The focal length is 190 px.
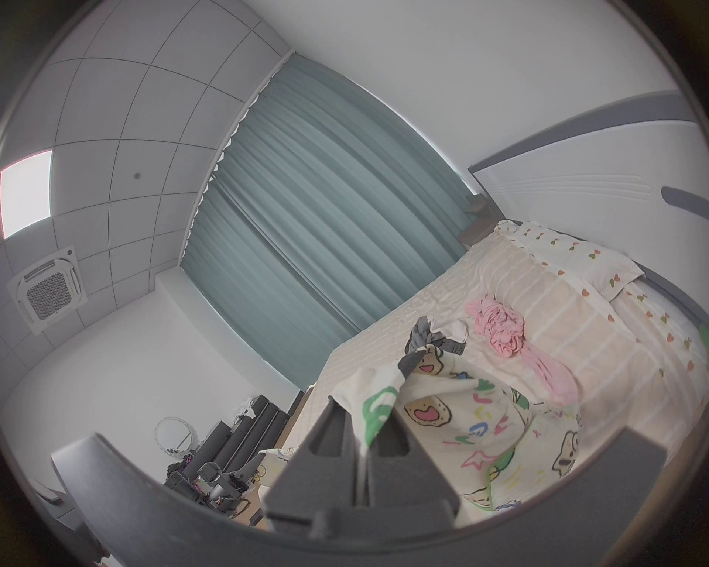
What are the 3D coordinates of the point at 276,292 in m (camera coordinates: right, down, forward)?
(-0.894, 0.109, 2.122)

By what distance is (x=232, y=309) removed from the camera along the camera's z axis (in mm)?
2441

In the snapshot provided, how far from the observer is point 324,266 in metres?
1.868

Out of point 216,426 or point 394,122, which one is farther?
point 216,426

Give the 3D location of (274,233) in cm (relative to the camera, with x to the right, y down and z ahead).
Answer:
(-82.0, -51.9, 186.3)

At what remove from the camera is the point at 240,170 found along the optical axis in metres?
1.695

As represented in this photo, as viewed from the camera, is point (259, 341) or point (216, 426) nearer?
point (216, 426)

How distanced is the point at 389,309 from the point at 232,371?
2.385 metres

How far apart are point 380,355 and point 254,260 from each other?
173.1 cm

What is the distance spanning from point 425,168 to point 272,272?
1.845m

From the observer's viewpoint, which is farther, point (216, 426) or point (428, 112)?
point (216, 426)

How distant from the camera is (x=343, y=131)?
1388 mm

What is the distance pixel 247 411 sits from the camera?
2.048 metres

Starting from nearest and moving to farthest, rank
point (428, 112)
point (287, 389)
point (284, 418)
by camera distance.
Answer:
1. point (428, 112)
2. point (284, 418)
3. point (287, 389)

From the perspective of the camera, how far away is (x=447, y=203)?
57.83 inches

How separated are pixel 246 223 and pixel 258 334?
1517 mm

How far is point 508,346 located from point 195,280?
3.599 m

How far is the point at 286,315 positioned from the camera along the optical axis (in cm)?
220.7

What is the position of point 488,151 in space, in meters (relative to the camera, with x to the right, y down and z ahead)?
(0.664, -0.649, 0.698)

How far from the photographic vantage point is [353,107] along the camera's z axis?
128.0cm

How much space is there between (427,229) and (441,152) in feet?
2.130

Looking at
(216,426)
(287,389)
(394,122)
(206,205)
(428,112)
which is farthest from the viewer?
(287,389)

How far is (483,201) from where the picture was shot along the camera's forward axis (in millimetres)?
1159
